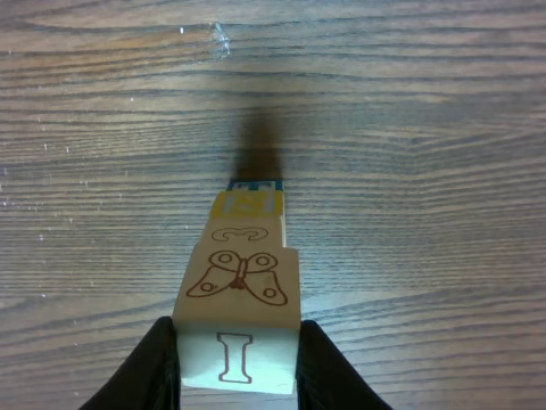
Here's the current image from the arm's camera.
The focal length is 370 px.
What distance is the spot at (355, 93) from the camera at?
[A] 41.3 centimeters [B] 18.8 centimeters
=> B
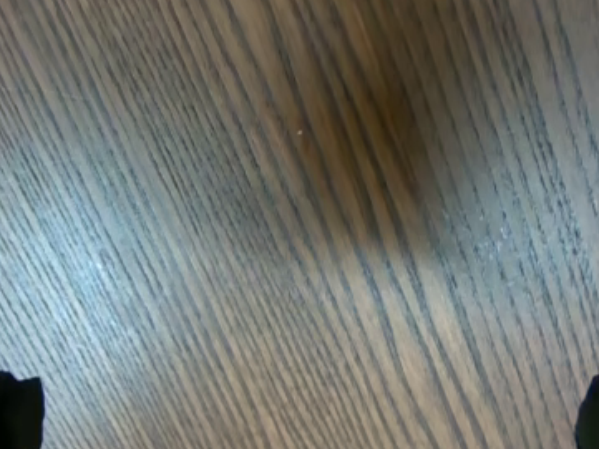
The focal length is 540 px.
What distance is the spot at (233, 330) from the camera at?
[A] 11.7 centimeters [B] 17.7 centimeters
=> B
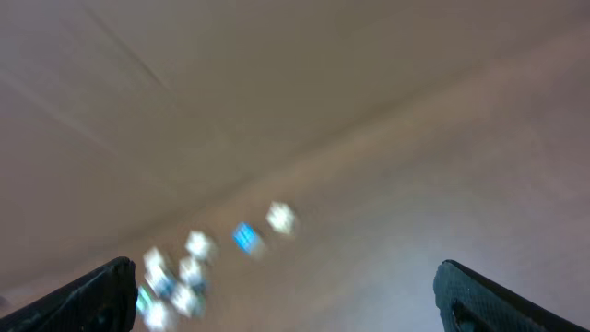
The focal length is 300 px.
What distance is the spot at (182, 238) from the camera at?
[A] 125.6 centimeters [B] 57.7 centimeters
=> B
